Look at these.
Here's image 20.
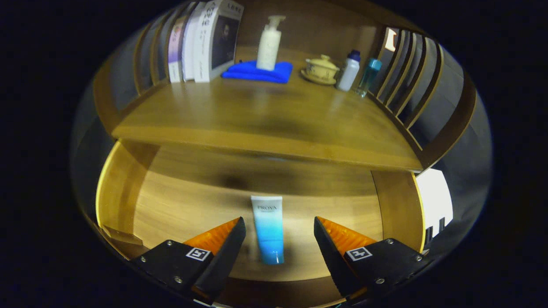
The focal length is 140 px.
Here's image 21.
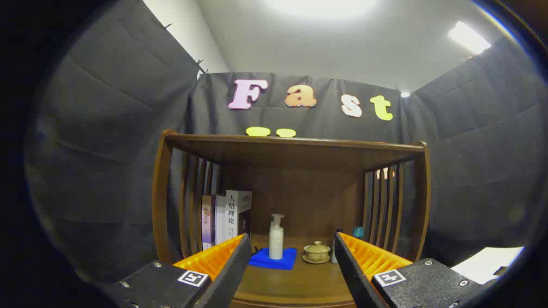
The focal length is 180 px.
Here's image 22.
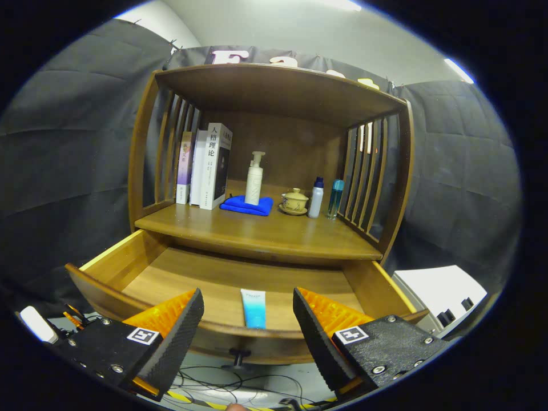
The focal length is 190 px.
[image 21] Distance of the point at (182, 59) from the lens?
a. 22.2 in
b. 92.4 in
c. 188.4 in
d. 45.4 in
d
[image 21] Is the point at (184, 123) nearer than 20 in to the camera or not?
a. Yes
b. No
b
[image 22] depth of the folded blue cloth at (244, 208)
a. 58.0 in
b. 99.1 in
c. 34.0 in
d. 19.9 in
d
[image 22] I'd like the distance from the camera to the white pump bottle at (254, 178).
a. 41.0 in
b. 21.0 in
b
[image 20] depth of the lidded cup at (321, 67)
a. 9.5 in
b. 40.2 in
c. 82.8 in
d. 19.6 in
a
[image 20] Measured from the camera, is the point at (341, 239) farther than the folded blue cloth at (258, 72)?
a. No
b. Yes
a
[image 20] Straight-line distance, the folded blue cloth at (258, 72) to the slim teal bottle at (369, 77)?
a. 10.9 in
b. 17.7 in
a
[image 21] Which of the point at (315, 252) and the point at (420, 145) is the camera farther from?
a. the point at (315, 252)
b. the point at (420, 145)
a
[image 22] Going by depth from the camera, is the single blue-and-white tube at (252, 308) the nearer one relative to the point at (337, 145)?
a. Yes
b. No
a
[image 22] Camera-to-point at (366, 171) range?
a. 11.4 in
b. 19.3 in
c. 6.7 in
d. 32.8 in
b
